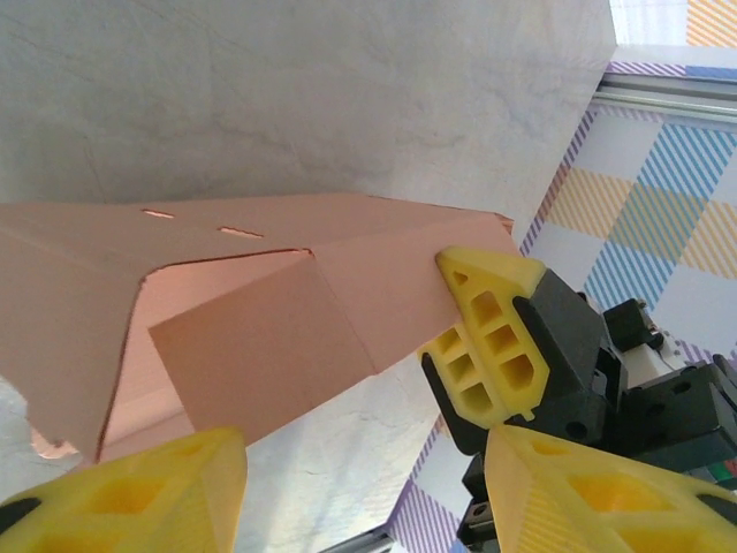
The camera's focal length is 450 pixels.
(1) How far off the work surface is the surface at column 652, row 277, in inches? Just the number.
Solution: 5.7
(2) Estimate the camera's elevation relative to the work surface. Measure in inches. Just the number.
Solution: 8.7
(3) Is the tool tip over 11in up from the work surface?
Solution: No
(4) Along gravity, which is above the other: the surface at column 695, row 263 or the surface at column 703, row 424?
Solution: surface at column 703, row 424
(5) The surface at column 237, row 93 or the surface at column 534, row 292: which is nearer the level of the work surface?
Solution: surface at column 237, row 93
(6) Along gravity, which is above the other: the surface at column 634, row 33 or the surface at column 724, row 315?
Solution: surface at column 724, row 315
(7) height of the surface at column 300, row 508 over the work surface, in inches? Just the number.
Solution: 0.0
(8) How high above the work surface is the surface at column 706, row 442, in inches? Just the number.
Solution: 9.1
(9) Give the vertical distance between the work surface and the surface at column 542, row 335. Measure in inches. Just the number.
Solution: 7.3
